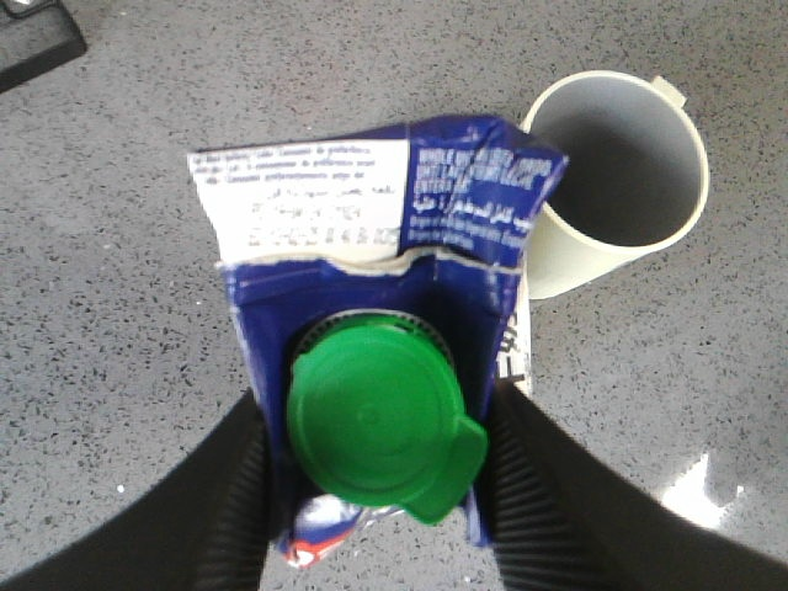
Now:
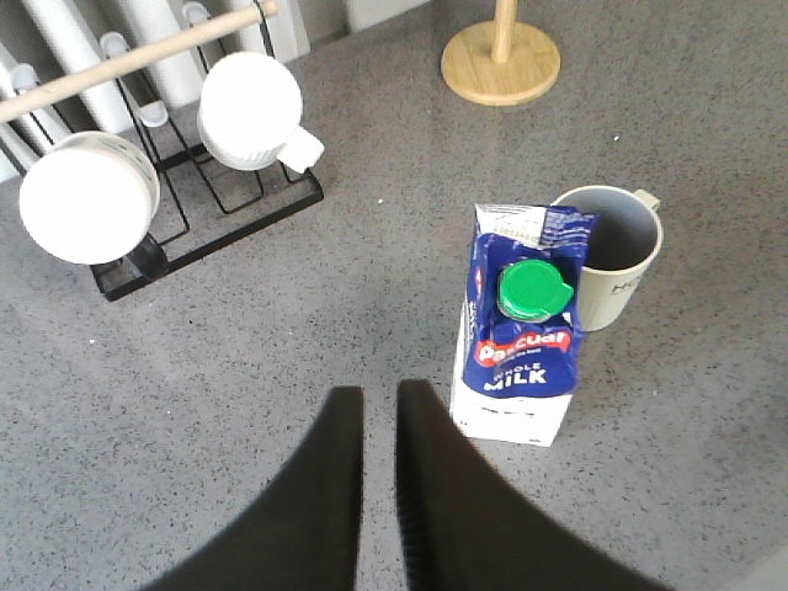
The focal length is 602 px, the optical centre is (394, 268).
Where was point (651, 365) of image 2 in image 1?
[629, 346]
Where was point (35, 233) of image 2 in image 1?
out of view
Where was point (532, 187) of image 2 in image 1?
[454, 46]
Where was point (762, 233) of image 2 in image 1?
[768, 135]
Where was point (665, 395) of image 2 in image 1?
[648, 394]
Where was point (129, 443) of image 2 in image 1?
out of view
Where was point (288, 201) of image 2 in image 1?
[14, 55]
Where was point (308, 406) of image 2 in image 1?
[88, 468]
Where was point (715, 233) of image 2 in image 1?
[711, 133]
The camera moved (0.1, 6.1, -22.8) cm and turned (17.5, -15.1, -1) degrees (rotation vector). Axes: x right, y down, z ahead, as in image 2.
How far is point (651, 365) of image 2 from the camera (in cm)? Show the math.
Same point in image 1: (629, 346)
Lens distortion: small
Without the rotation = (629, 346) rotated by (-17.5, 15.1, 1) degrees = (875, 588)
Shift in x = 875 - 651 = 224 px
Pixels from centre = 875 - 394 = 481 px
Depth = (focal length * move right - pixels from centre * move ahead) / shift = (602 * 0.1 - 481 * (-22.8)) / 224 = (60.2 - (-10966.8)) / 224 = 11027 / 224 = 49.2 cm
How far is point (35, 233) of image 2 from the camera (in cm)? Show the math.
Same point in image 1: out of view, so can't triangulate
Depth by eye ≈ 43.6 cm
